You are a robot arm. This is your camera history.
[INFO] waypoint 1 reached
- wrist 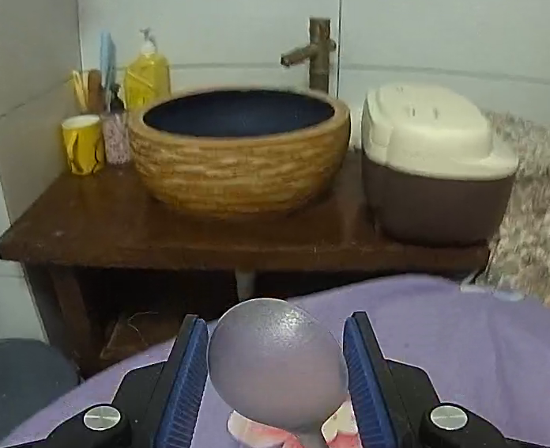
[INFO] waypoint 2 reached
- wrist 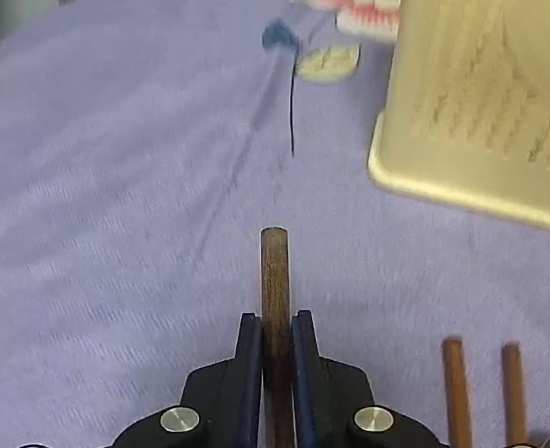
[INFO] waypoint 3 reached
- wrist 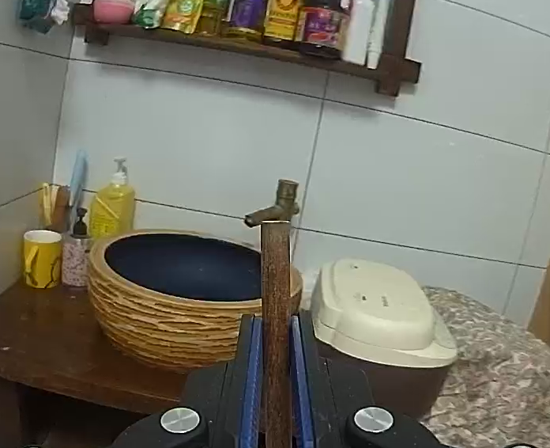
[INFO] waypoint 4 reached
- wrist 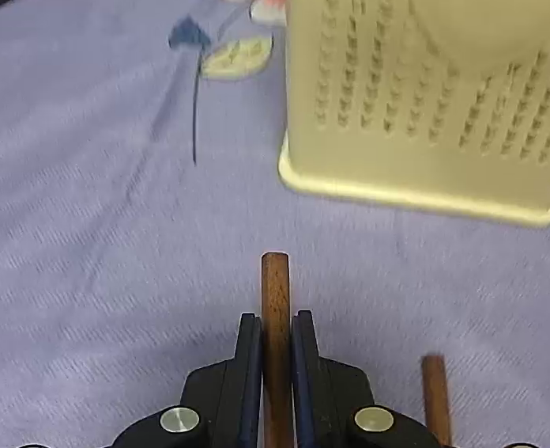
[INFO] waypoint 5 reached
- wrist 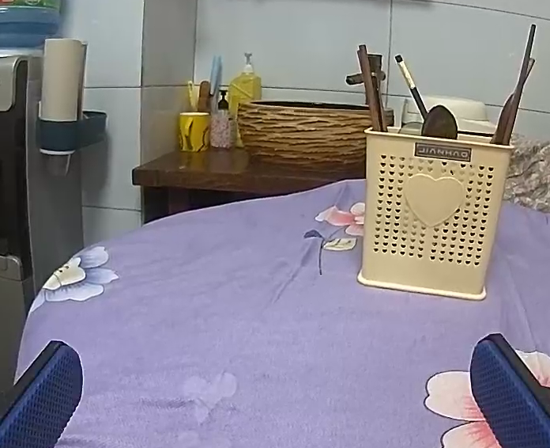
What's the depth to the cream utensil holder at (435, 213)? By my estimate, the cream utensil holder at (435, 213) is 439 mm from the camera.
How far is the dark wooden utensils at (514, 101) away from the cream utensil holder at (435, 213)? A straight line from the dark wooden utensils at (514, 101) to the cream utensil holder at (435, 213) would be 137 mm long.
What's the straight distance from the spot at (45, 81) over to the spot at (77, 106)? The actual distance between the spot at (45, 81) and the spot at (77, 106) is close to 85 mm.
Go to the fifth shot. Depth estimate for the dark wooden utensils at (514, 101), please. The scene depth at the dark wooden utensils at (514, 101) is 422 mm.
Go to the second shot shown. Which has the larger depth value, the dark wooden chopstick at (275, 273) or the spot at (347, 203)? Comparing how far the dark wooden chopstick at (275, 273) and the spot at (347, 203) are from the camera, the farther is the spot at (347, 203).
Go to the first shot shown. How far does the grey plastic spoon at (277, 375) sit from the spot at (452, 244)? The grey plastic spoon at (277, 375) lies at a distance from the spot at (452, 244) of about 624 mm.
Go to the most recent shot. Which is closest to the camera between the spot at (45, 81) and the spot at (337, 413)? From the camera's viewpoint, the closer of the spot at (45, 81) and the spot at (337, 413) is the spot at (337, 413).
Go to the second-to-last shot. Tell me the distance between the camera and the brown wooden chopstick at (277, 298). Seen from the camera, the brown wooden chopstick at (277, 298) lies at a depth of 123 mm.
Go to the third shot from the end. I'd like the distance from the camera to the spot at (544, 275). The spot at (544, 275) lies at roughly 1165 mm from the camera.
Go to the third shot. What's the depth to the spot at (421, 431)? By my estimate, the spot at (421, 431) is 75 mm from the camera.
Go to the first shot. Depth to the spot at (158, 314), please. The camera sees the spot at (158, 314) at a depth of 973 mm.
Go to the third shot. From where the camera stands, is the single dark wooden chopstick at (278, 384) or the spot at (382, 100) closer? Of the single dark wooden chopstick at (278, 384) and the spot at (382, 100), the shallower in depth is the single dark wooden chopstick at (278, 384).
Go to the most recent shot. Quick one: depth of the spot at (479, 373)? In camera coordinates, the spot at (479, 373) has a depth of 107 mm.
